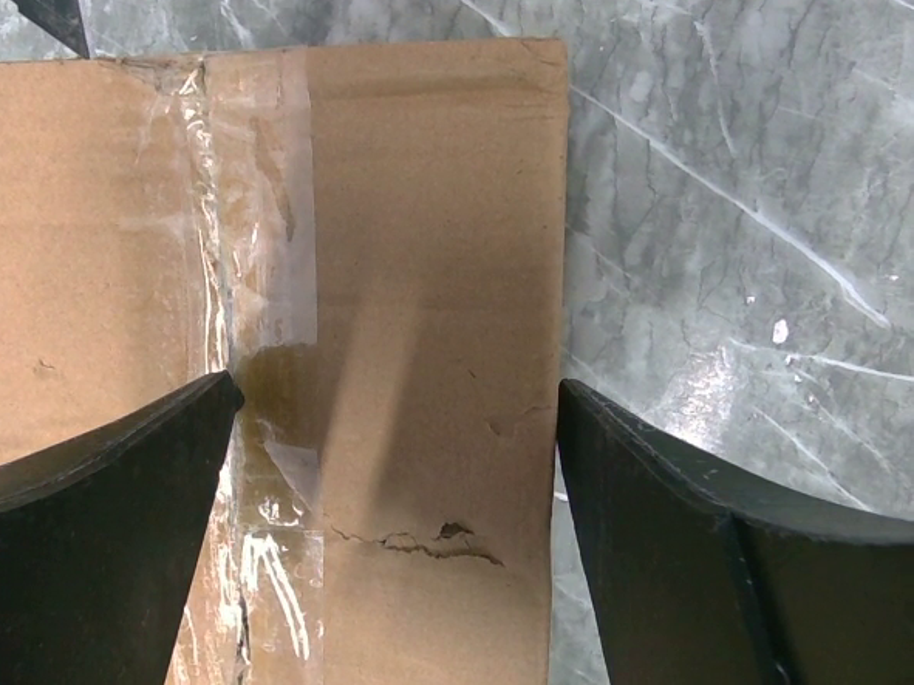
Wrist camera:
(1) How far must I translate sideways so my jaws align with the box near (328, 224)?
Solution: left: 1.4cm
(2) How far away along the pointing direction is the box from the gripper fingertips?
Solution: ~1.9cm
